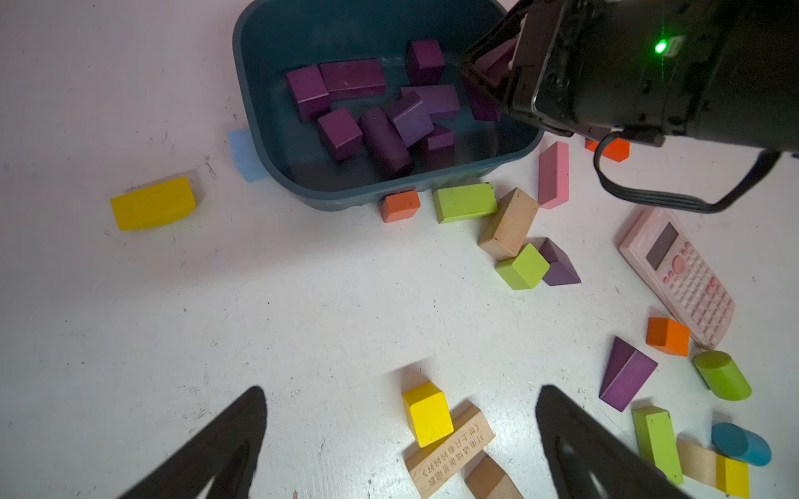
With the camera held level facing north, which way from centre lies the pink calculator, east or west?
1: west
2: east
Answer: 2
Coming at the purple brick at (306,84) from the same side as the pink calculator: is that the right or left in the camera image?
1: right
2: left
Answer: 1
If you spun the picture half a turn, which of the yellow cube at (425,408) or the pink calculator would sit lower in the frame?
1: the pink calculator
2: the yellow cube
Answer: 1
